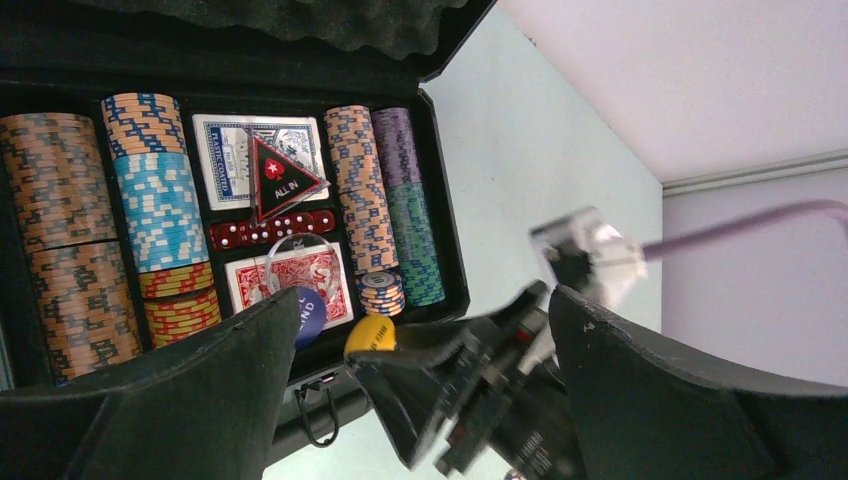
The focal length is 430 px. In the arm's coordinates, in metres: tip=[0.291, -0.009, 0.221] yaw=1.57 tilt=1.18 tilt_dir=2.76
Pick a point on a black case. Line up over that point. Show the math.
Black case: at (83, 54)
Where the gripper would land: (242, 304)
Gap right in the image ≈ -0.096 m
Gap up in the image ≈ 0.127 m
Image right, in the arm's axes = (cos(yaw), sin(yaw)) = (cos(1.57), sin(1.57)) = (0.001, 1.000)
Image up, in the arm's axes = (-sin(yaw), cos(yaw)) = (-1.000, 0.001)
Move = gap right * image right + gap up * image up = -0.096 * (0.001, 1.000) + 0.127 * (-1.000, 0.001) = (-0.127, -0.096) m
New position = tip + move = (0.291, -0.009) + (-0.127, -0.096) = (0.164, -0.105) m
Length of the move = sqrt((-0.127)^2 + (-0.096)^2) = 0.159 m
Lined up before the move (within 0.02 m)? 0.159 >= 0.02, so no
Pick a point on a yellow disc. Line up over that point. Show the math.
Yellow disc: at (372, 335)
Where the gripper would land: (242, 304)
Gap right in the image ≈ 0.075 m
Gap up in the image ≈ -0.021 m
Image right, in the arm's axes = (cos(yaw), sin(yaw)) = (cos(1.57), sin(1.57)) = (0.001, 1.000)
Image up, in the arm's axes = (-sin(yaw), cos(yaw)) = (-1.000, 0.001)
Move = gap right * image right + gap up * image up = 0.075 * (0.001, 1.000) + (-0.021) * (-1.000, 0.001) = (0.021, 0.075) m
New position = tip + move = (0.291, -0.009) + (0.021, 0.075) = (0.312, 0.066) m
Length of the move = sqrt(0.021^2 + 0.075^2) = 0.078 m
Lined up before the move (within 0.02 m)? 0.078 >= 0.02, so no
